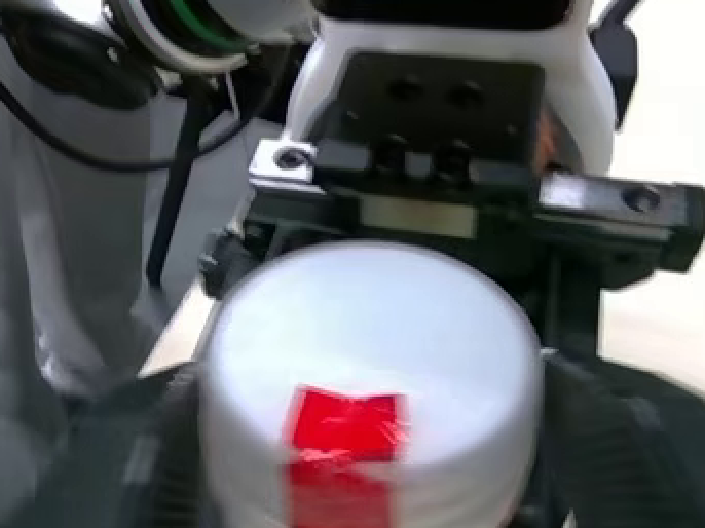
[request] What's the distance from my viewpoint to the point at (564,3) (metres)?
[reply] 0.129 m.
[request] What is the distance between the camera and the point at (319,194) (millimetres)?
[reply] 128 mm.
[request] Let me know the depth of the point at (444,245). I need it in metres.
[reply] 0.130 m.
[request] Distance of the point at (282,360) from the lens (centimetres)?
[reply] 9.0 cm.
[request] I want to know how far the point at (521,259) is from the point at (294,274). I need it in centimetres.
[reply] 4.4 cm.
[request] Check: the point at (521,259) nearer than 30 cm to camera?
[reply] Yes.
